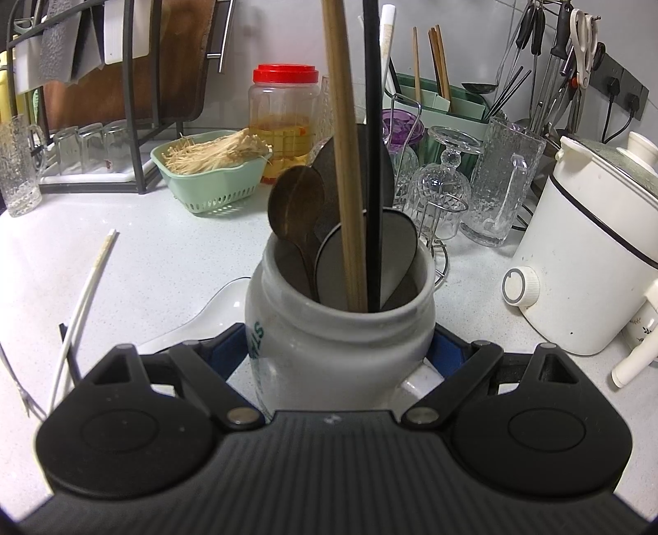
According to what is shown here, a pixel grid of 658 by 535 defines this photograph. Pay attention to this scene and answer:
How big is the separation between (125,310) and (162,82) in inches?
13.82

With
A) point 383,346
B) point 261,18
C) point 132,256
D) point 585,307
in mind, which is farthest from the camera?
point 261,18

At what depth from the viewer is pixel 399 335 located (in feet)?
0.30

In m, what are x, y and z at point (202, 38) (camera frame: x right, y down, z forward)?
(-0.192, -0.320, 0.335)

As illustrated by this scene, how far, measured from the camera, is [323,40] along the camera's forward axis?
1.277 ft

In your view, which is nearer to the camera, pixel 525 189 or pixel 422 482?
pixel 422 482

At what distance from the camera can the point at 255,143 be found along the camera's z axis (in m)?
0.32

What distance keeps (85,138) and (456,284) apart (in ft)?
1.92

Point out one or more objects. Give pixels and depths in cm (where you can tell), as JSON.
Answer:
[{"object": "counter", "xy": [164, 255], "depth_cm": 28.2}, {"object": "green basket", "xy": [214, 180], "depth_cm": 31.1}, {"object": "grey spatula", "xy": [390, 255], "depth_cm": 10.9}, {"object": "red-lidded container", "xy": [285, 119], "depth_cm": 38.1}, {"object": "white cooker", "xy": [584, 263], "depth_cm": 19.5}, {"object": "wooden handle", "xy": [343, 164]}]

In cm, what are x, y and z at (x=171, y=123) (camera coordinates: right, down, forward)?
(-24.9, -20.3, 39.1)

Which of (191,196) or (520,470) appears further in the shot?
(191,196)

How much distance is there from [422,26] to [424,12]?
2.4 cm

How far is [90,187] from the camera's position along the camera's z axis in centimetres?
35.9

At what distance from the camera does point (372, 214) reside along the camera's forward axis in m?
0.09

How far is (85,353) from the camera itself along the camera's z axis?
0.18 meters

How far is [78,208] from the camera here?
32.9cm

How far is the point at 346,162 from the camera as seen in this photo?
0.08 m

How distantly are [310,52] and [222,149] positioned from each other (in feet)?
0.78
